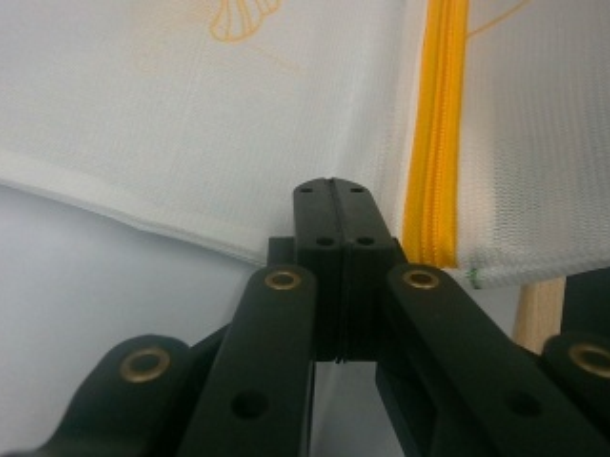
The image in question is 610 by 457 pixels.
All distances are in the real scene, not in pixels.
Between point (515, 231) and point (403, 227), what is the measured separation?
25mm

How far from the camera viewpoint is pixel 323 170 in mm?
108

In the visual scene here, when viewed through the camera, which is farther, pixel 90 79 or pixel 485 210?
pixel 90 79

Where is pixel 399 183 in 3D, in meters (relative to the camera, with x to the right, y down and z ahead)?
(0.024, -0.011, 0.104)

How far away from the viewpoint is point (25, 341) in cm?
9.4

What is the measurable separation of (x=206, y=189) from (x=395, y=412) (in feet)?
0.247

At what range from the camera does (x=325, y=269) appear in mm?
79

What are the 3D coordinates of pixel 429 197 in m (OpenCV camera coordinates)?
(0.030, -0.008, 0.099)

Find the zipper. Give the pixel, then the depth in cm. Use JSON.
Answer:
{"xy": [437, 143], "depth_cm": 10.7}

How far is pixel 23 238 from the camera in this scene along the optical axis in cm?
10.5

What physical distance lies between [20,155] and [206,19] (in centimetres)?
7.1

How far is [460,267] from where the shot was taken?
0.095 metres

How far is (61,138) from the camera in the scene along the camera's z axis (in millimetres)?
119

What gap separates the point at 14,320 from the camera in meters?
0.096

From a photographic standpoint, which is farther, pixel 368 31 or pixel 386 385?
pixel 368 31

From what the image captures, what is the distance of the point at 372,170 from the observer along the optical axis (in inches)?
4.21

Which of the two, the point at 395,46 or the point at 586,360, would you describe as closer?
the point at 586,360

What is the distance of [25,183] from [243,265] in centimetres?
6.5
